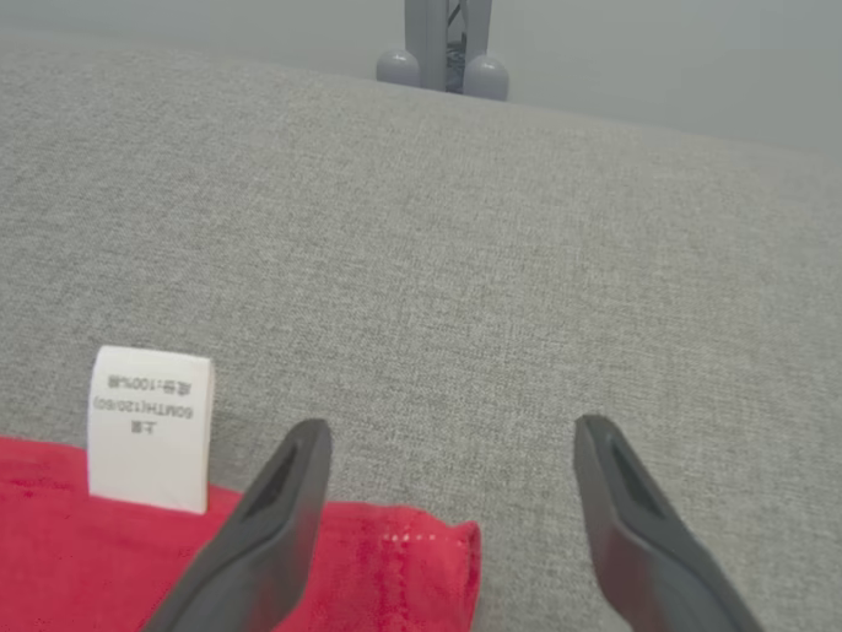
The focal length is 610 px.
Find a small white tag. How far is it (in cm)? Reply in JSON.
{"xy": [147, 411], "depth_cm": 11.8}
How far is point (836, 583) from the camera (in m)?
0.132
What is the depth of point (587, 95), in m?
0.541
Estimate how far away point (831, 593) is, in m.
0.131
